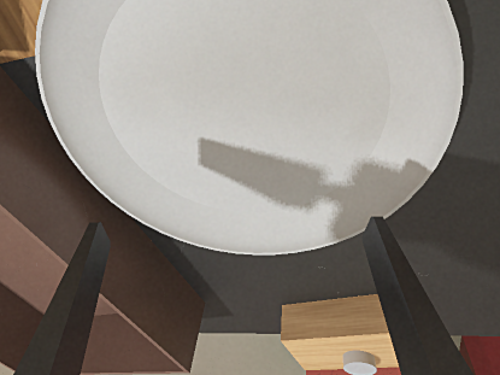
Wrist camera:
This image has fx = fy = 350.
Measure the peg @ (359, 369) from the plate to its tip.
0.3 inches

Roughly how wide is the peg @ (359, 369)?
0.8 inches

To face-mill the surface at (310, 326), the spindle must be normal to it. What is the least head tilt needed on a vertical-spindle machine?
90 degrees

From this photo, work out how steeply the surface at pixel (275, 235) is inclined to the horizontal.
33 degrees

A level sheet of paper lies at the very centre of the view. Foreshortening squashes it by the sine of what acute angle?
46 degrees

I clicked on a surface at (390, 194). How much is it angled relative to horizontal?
40 degrees

